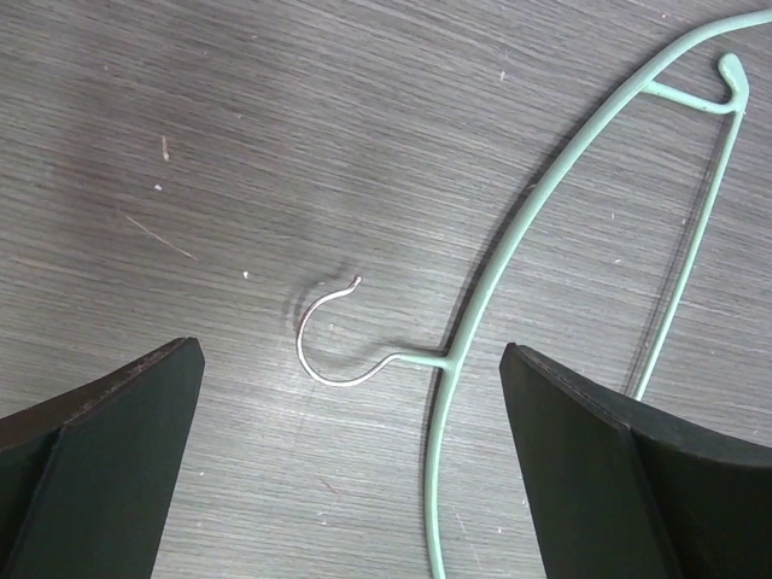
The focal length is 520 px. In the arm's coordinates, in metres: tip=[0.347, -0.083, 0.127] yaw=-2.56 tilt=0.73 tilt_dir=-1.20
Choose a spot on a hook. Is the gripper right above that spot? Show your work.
Hook: pixel (302, 341)
Spot straight below the gripper: (313, 298)
Gap right in the picture ≈ -0.005 m
Gap up in the picture ≈ -0.024 m
Picture right, in the arm's axes = (cos(yaw), sin(yaw)) = (cos(-2.56), sin(-2.56)) = (-0.836, -0.549)
Picture up, in the arm's axes = (-sin(yaw), cos(yaw)) = (0.549, -0.836)
Move = gap right × picture right + gap up × picture up = -0.005 × (-0.836, -0.549) + (-0.024) × (0.549, -0.836) = (-0.009, 0.023) m
New position = tip + move = (0.347, -0.083) + (-0.009, 0.023) = (0.338, -0.060) m
Length of the move = √((-0.009)² + 0.023²) = 0.025 m
Lined up (within 0.02 m)? 0.025 ≥ 0.02, so no
